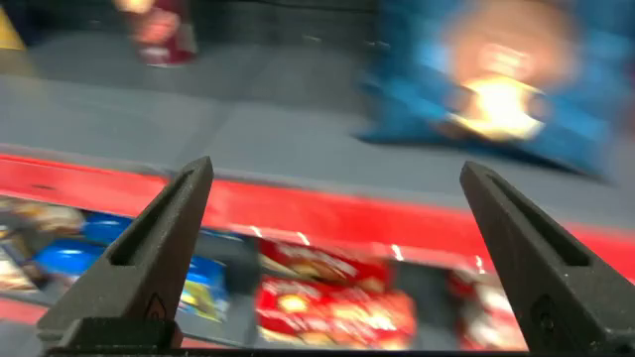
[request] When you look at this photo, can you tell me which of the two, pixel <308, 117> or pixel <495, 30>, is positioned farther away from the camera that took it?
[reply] Looks like pixel <308, 117>.
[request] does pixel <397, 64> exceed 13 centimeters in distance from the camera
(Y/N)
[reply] Y
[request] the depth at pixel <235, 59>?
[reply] Depth: 45.2 centimeters.
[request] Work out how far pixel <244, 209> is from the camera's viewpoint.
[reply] Looks like 27.5 centimeters.
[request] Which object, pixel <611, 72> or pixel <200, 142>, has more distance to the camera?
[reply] That would be pixel <200, 142>.
